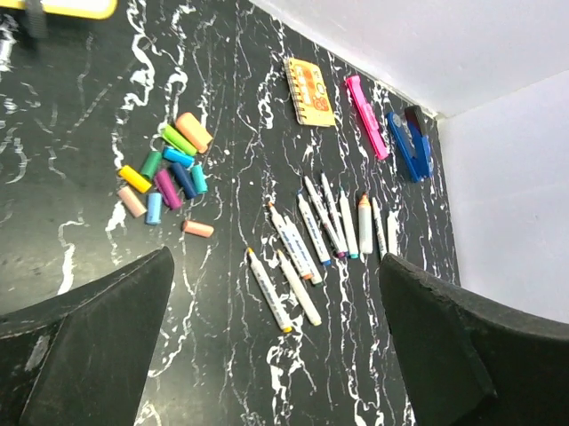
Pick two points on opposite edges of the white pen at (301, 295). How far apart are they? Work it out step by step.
Actual size ≈ 11.2 cm
Opposite edges: (277, 250), (318, 325)
Apparent size = √((318 - 277)² + (325 - 250)²) = 85 px
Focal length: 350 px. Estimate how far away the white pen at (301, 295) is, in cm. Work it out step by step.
Depth = focal length × actual size / apparent size = 350 × 11.2 / 85 = 46.1 cm
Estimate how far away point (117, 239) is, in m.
0.322
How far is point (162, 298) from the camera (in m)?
0.138
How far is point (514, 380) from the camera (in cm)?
6.3
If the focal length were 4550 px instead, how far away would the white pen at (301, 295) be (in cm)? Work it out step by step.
Depth = focal length × actual size / apparent size = 4550 × 11.2 / 85 = 599.5 cm
